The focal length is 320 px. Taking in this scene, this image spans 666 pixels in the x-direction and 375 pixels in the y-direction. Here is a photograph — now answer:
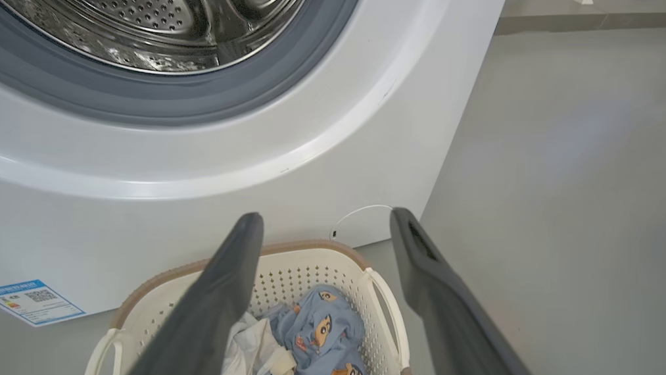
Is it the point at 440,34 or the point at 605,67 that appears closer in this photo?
the point at 440,34

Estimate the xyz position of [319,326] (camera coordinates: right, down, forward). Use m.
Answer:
(-0.015, 0.159, 0.383)

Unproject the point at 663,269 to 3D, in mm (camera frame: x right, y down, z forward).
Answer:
(567, 142, 538)

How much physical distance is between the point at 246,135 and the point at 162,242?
165 millimetres

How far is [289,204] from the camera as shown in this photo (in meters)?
0.39

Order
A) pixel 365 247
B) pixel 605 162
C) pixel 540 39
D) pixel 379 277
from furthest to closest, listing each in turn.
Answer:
pixel 540 39
pixel 605 162
pixel 365 247
pixel 379 277

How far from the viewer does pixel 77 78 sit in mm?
246

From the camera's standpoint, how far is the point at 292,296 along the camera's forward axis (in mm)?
459

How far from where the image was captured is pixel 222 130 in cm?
30.6

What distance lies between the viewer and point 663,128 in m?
0.82

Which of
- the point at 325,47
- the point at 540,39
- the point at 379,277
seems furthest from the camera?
the point at 540,39

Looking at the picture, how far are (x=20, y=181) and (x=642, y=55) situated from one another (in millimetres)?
1695

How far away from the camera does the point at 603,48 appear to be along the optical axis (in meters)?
1.13

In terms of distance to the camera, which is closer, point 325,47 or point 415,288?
point 415,288

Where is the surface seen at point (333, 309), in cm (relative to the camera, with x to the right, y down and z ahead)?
(0.1, 14.5, 39.7)

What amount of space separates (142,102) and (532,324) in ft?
1.85

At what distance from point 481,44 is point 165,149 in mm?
316

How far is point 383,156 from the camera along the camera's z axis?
14.92 inches

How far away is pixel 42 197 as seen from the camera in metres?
0.28

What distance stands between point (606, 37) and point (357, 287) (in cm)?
150.3

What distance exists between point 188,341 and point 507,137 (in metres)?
0.85

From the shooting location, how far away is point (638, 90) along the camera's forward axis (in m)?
0.94

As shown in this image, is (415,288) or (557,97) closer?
(415,288)
